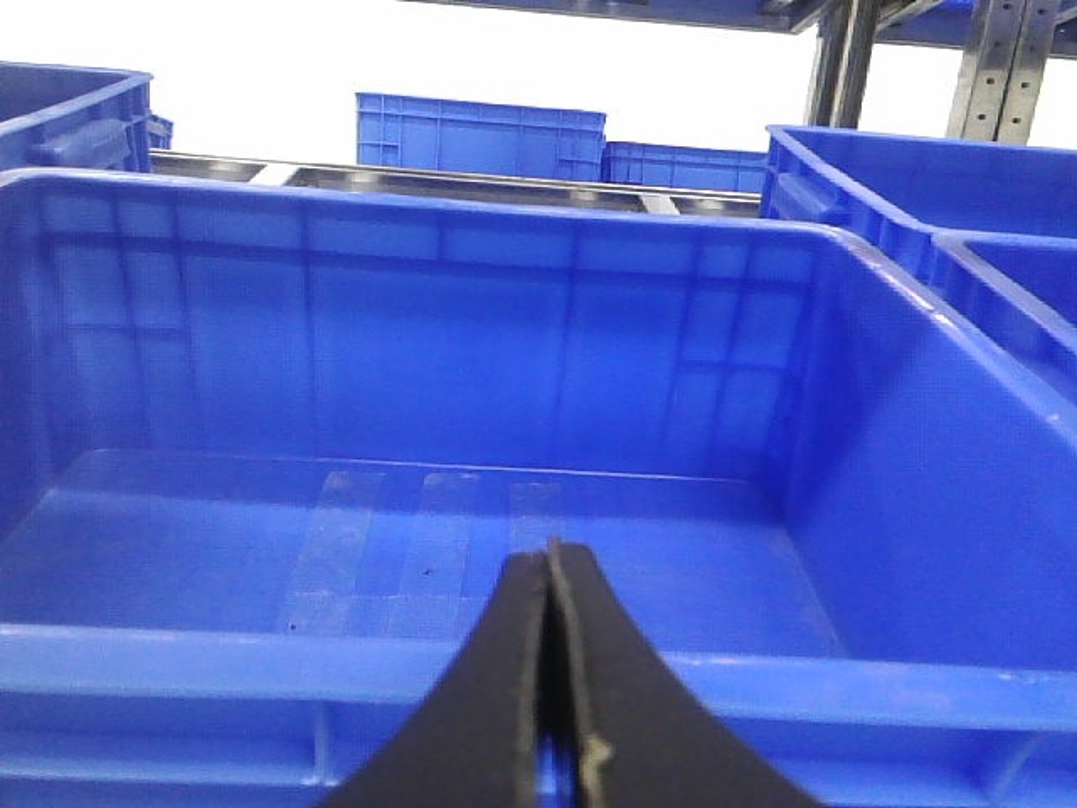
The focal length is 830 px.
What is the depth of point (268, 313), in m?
0.441
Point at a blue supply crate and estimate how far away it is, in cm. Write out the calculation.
Pixel: (409, 133)
Endpoints: (359, 128), (601, 148)
Span in pixels = sqrt((601 - 359)^2 + (148 - 128)^2) = 243 px
Real span ≈ 42.2 cm
Depth = focal length * real span / span in pixels = 830 * 42.2 / 243 = 144.1 cm
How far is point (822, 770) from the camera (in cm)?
17.0
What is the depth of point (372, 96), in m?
1.412
